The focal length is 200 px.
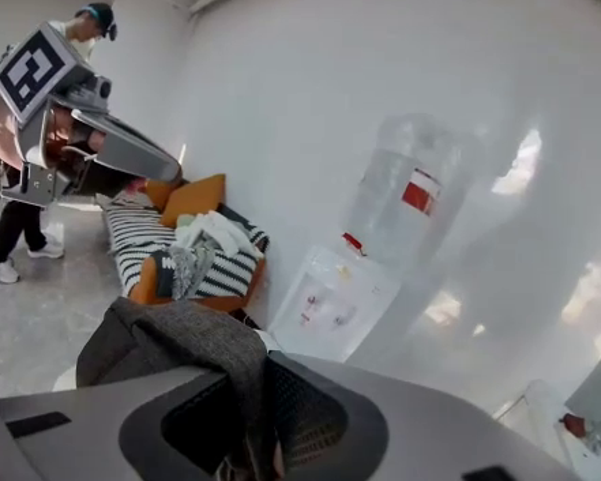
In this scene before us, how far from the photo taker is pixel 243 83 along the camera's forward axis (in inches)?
46.07

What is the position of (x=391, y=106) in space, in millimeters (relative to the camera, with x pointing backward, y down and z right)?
(-728, -520, 376)

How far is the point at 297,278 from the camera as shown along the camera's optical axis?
26.19 inches

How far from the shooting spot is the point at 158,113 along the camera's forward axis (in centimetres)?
185.6

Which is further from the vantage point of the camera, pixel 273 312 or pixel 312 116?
pixel 273 312

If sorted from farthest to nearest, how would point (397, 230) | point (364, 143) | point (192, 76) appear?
point (192, 76)
point (364, 143)
point (397, 230)

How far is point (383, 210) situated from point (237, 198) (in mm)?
902

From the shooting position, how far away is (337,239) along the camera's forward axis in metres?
0.879

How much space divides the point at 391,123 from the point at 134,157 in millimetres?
668

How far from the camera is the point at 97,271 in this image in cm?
93.3

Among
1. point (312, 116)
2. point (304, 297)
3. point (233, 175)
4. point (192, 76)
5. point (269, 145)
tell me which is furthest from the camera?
point (192, 76)

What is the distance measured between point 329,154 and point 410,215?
493 millimetres

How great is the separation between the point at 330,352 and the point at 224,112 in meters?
1.572

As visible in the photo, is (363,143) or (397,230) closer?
(397,230)

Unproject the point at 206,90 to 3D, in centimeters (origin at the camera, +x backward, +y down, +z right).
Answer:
(-140.6, -129.5, -73.8)

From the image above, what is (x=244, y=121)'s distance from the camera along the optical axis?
1166mm

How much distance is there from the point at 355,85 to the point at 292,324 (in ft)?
3.357

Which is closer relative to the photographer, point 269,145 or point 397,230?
point 397,230

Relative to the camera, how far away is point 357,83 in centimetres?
79.3

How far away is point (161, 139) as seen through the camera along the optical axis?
1820 mm

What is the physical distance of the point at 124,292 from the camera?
2.274 ft

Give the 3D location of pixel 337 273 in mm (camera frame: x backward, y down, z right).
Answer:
(-593, 93, 107)

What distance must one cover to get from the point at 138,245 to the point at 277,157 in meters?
0.864
